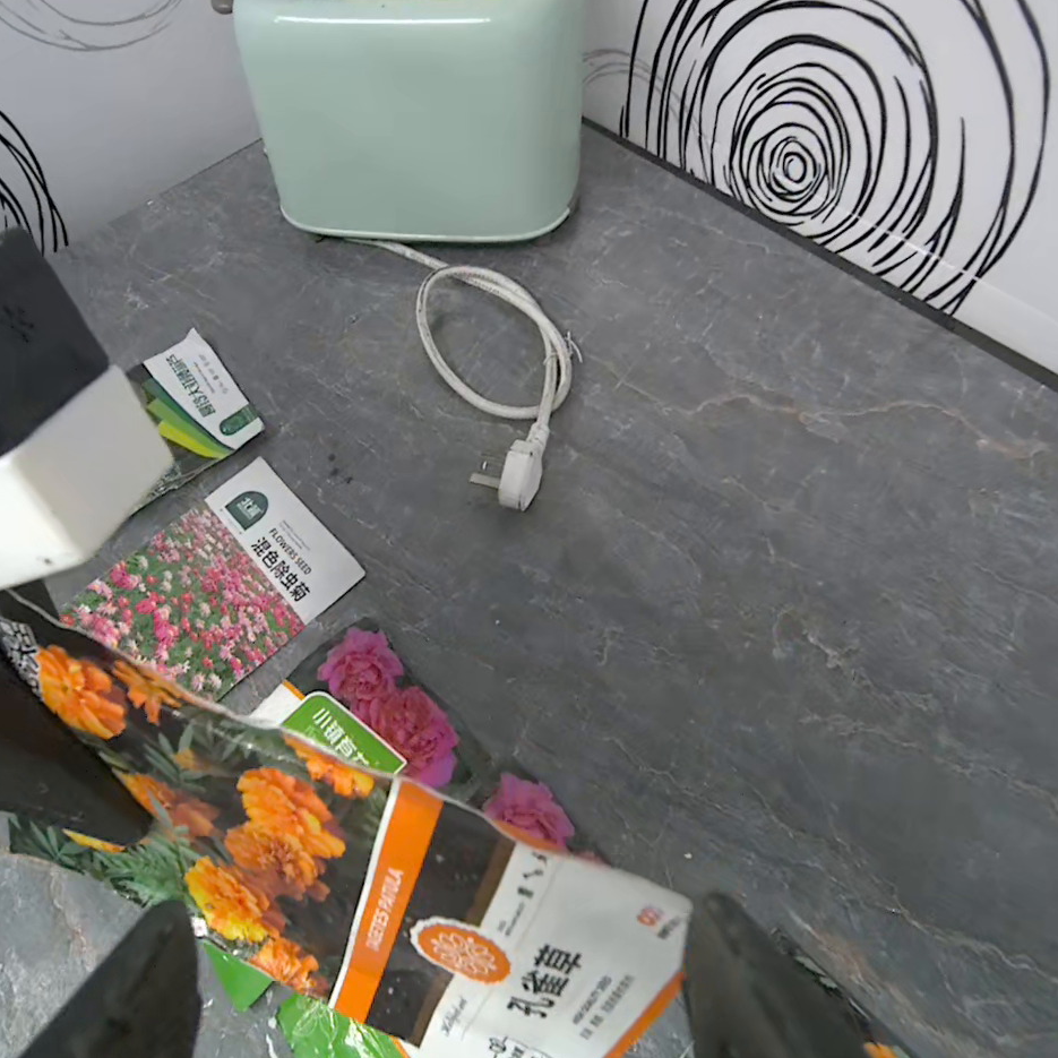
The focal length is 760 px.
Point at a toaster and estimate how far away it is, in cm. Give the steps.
Location: (416, 93)
Edges: (248, 82), (582, 82)
Size in the image = 582 - 248 = 334 px
Actual size ~ 22.0 cm
Depth = focal length * actual size / size in the image = 760 * 22.0 / 334 = 50.1 cm
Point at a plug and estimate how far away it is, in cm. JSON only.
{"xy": [515, 489], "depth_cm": 42.6}
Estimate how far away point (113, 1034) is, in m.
0.071
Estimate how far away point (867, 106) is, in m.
0.501
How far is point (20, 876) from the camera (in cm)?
36.7
